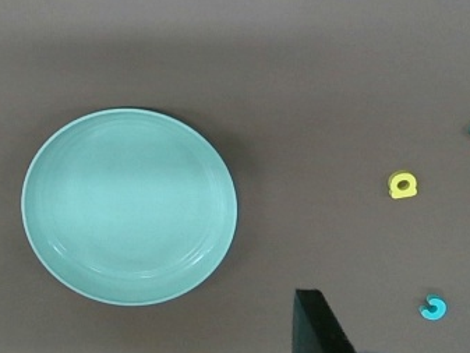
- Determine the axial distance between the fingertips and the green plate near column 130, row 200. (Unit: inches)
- 13.6 in.
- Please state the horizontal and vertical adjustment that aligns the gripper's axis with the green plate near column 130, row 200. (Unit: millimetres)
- Left: 28 mm, down: 65 mm.
